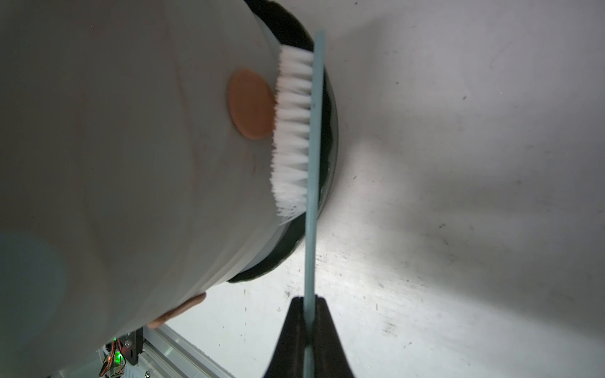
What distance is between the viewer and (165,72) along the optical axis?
0.201 feet

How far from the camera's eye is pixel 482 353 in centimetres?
12.1

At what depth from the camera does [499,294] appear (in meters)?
0.116

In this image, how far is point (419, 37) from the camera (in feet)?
0.424

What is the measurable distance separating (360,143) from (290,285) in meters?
0.122

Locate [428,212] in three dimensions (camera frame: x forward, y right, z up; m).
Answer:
(0.131, 0.078, -0.014)

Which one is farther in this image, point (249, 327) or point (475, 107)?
point (249, 327)

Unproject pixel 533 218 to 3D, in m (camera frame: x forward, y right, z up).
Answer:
(0.109, 0.119, -0.015)

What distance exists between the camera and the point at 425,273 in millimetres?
133

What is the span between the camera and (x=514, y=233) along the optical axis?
112 millimetres

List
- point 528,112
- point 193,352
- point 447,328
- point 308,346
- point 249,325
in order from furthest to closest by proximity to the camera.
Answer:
point 193,352 → point 249,325 → point 447,328 → point 528,112 → point 308,346

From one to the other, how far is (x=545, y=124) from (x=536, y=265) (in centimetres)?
6.7

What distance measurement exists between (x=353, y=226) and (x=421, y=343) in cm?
7.9

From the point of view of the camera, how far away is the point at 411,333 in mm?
138

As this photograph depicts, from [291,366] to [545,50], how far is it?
171mm

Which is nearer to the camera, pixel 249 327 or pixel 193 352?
pixel 249 327

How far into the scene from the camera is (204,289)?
105 millimetres

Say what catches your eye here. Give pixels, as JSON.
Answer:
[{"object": "brush", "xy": [311, 245]}]
